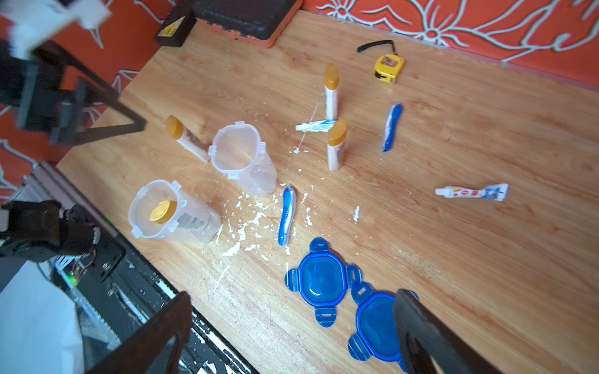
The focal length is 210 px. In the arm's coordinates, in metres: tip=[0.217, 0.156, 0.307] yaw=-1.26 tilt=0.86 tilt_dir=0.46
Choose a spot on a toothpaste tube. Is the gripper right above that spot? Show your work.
Toothpaste tube: pixel (496, 191)
Going straight down, the gripper lands at: (321, 280)
Offset right in the picture ≈ 0.296 m
Offset up in the picture ≈ 0.132 m
Picture right, in the arm's axes = (cos(yaw), sin(yaw)) = (cos(-1.26), sin(-1.26)) = (0.306, -0.952)
Picture up, in the arm's axes = (-sin(yaw), cos(yaw)) = (0.952, 0.306)
Move = offset right × picture right + offset up × picture up = 0.296 × (0.306, -0.952) + 0.132 × (0.952, 0.306) = (0.216, -0.241) m
Goal = tip + move = (0.217, 0.156) + (0.216, -0.241) = (0.433, -0.085) m
Distance to move = √(0.216² + (-0.241)²) = 0.324 m
Lined up (within 0.02 m)? 0.324 ≥ 0.02, so no
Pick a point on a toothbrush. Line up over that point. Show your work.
Toothbrush: pixel (290, 200)
Going straight down, the gripper lands at: (321, 280)
Offset right in the picture ≈ -0.054 m
Offset up in the picture ≈ 0.133 m
Picture right, in the arm's axes = (cos(yaw), sin(yaw)) = (cos(-1.26), sin(-1.26)) = (0.306, -0.952)
Picture up, in the arm's axes = (-sin(yaw), cos(yaw)) = (0.952, 0.306)
Move = offset right × picture right + offset up × picture up = -0.054 × (0.306, -0.952) + 0.133 × (0.952, 0.306) = (0.110, 0.092) m
Goal = tip + move = (0.217, 0.156) + (0.110, 0.092) = (0.327, 0.248) m
Distance to move = √(0.110² + 0.092²) = 0.143 m
Lined up to begin with (within 0.02 m)? 0.143 ≥ 0.02, so no
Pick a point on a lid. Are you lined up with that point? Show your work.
Lid: pixel (338, 133)
Going straight down, the gripper lands at: (321, 280)
Offset right in the picture ≈ 0.038 m
Offset up in the picture ≈ 0.196 m
Picture right, in the arm's axes = (cos(yaw), sin(yaw)) = (cos(-1.26), sin(-1.26)) = (0.306, -0.952)
Picture up, in the arm's axes = (-sin(yaw), cos(yaw)) = (0.952, 0.306)
Move = offset right × picture right + offset up × picture up = 0.038 × (0.306, -0.952) + 0.196 × (0.952, 0.306) = (0.198, 0.024) m
Goal = tip + move = (0.217, 0.156) + (0.198, 0.024) = (0.415, 0.180) m
Distance to move = √(0.198² + 0.024²) = 0.199 m
Lined up (within 0.02 m)? 0.199 ≥ 0.02, so no
